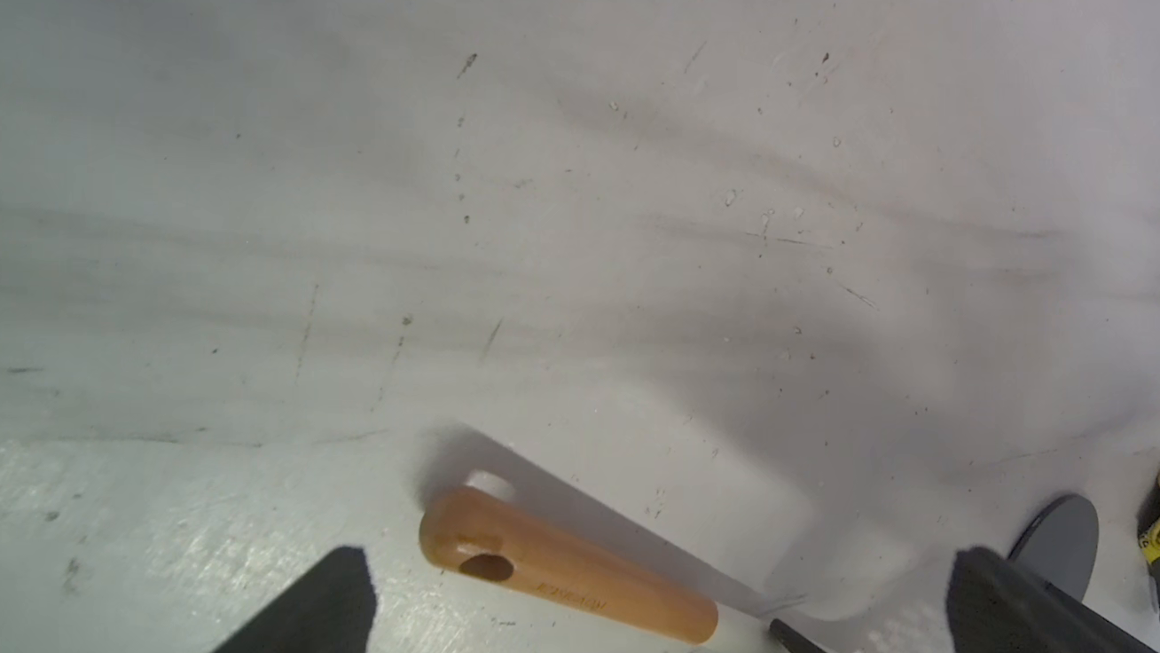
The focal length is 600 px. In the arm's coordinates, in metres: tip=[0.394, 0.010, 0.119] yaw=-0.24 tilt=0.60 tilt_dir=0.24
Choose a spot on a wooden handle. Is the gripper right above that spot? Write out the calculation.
Wooden handle: pixel (479, 537)
Where the gripper would land: (495, 362)
Offset right in the image ≈ -0.010 m
Offset up in the image ≈ -0.045 m
Image right, in the arm's axes = (cos(yaw), sin(yaw)) = (cos(-0.24), sin(-0.24)) = (0.971, -0.238)
Image up, in the arm's axes = (-sin(yaw), cos(yaw)) = (0.238, 0.971)
Move = offset right × image right + offset up × image up = -0.010 × (0.971, -0.238) + (-0.045) × (0.238, 0.971) = (-0.020, -0.041) m
Target = tip + move = (0.394, 0.010) + (-0.020, -0.041) = (0.374, -0.031) m
Distance to move = √((-0.020)² + (-0.041)²) = 0.046 m
Lined up (within 0.02 m)? 0.046 ≥ 0.02, so no
